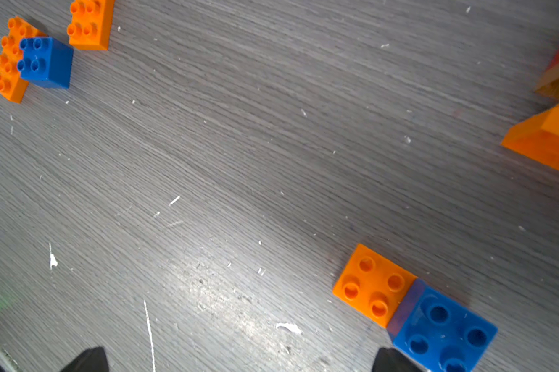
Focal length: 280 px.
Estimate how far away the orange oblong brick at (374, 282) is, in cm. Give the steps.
Physical span ≈ 3.1 cm
Edge pixels: (357, 310), (388, 260)
Span in pixels = √((388 − 357)² + (310 − 260)²) = 59 px
Distance = focal length × physical span ÷ span in pixels = 280 × 3.1 ÷ 59 = 14.7 cm
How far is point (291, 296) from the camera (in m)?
0.179
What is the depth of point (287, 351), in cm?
18.0
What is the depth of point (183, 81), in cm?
20.7
